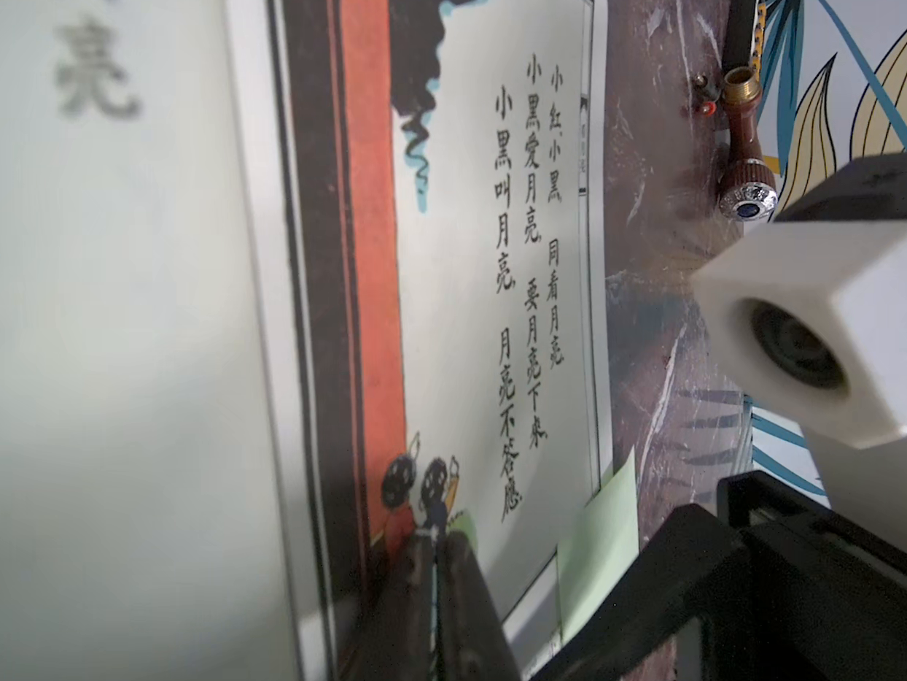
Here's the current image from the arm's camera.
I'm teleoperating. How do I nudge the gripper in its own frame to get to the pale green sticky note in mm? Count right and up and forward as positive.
(+63, -84, +59)
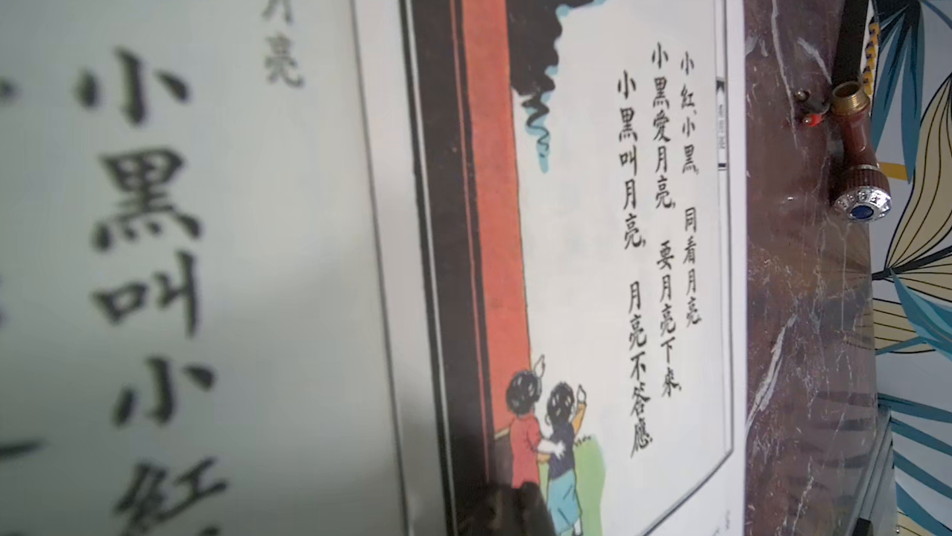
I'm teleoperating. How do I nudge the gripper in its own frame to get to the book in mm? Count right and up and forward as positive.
(-31, +66, +6)
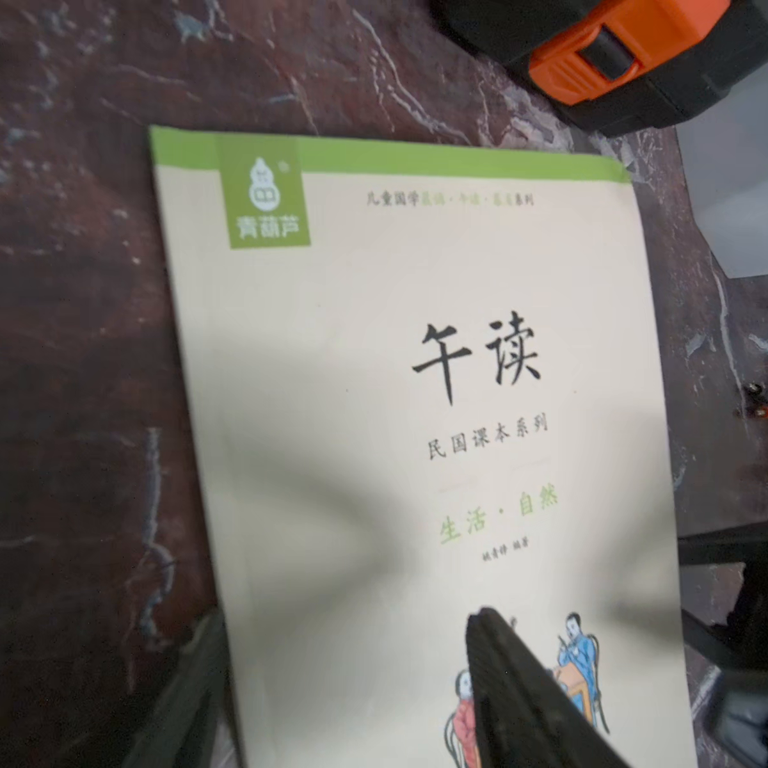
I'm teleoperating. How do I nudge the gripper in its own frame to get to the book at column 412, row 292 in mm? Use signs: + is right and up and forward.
(+19, +55, +55)
